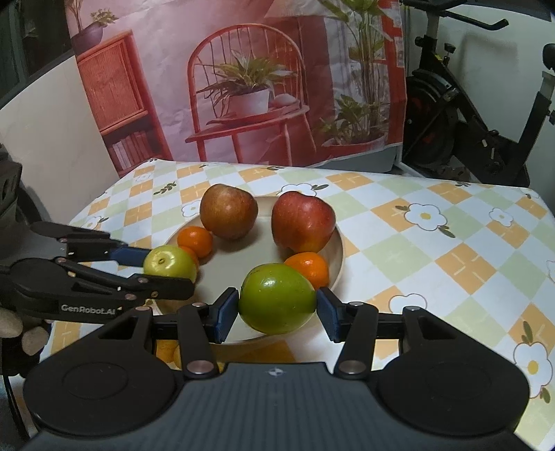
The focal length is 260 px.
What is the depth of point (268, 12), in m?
0.63
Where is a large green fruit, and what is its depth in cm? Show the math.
Pixel: (278, 299)
Edge pixels: (243, 282), (309, 318)
Apparent size = √((309 − 243)² + (318 − 282)²) = 75 px
Actual size ≈ 4.0 cm
Distance from the camera = focal length × actual size / apparent size = 260 × 4.0 / 75 = 13.9 cm
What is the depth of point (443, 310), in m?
0.18
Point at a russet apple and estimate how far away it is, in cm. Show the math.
Pixel: (228, 209)
Edge pixels: (201, 202), (254, 222)
Apparent size = √((254 − 201)² + (222 − 202)²) = 57 px
Actual size ≈ 6.3 cm
Distance from the camera = focal length × actual size / apparent size = 260 × 6.3 / 57 = 28.7 cm
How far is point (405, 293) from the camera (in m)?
0.21
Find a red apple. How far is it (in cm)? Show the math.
Pixel: (303, 221)
Edge pixels: (272, 210), (331, 235)
Apparent size = √((331 − 272)² + (235 − 210)²) = 64 px
Actual size ≈ 6.0 cm
Distance from the camera = focal length × actual size / apparent size = 260 × 6.0 / 64 = 24.4 cm
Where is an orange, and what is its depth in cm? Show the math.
Pixel: (311, 265)
Edge pixels: (296, 254), (329, 281)
Apparent size = √((329 − 296)² + (281 − 254)²) = 43 px
Actual size ≈ 3.6 cm
Distance from the camera = focal length × actual size / apparent size = 260 × 3.6 / 43 = 21.8 cm
